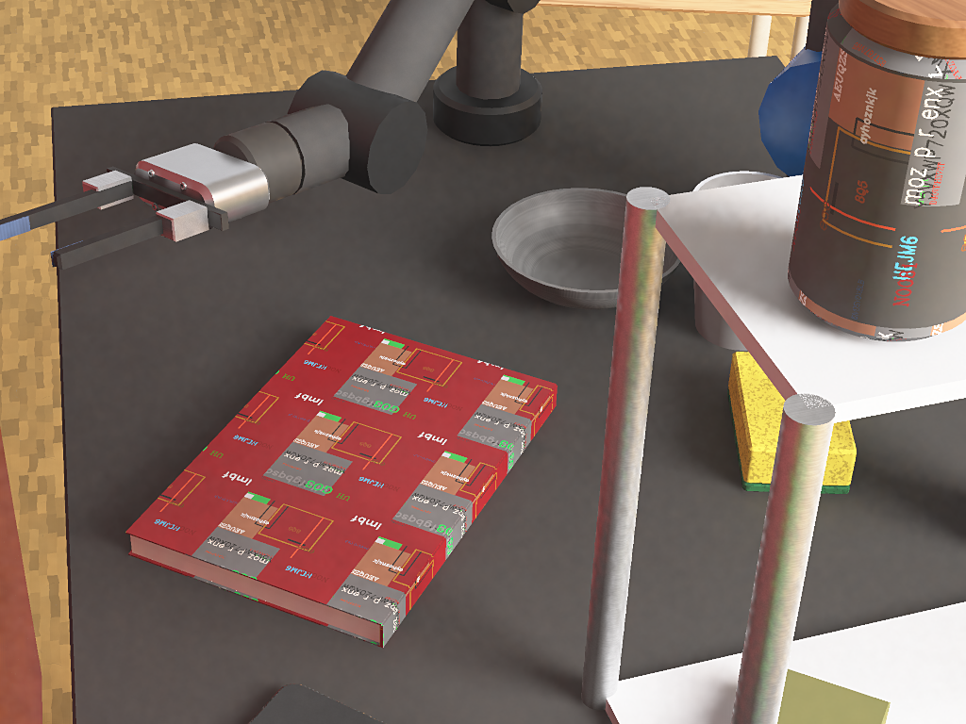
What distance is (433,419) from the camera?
1.135 metres

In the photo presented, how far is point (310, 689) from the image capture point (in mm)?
960

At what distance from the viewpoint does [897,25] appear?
24.62 inches

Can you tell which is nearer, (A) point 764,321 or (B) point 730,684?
(A) point 764,321

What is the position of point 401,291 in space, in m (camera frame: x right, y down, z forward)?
(-0.059, -0.050, 1.281)

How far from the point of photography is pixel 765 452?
43.14 inches

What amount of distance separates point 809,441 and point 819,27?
0.604 metres

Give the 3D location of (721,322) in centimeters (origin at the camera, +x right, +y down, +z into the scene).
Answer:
(16.3, -2.7, 122.4)

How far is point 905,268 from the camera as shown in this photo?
0.675 metres

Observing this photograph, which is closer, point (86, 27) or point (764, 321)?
point (764, 321)

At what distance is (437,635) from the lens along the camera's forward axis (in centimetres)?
100.7

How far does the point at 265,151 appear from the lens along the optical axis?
1176 millimetres

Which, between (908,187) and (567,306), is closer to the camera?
(908,187)

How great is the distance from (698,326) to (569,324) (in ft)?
0.296

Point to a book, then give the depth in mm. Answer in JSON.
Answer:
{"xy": [346, 478], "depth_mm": 1086}

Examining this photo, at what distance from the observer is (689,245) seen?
754 mm

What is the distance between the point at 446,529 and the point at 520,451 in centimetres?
10.3

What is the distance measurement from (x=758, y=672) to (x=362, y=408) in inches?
18.02
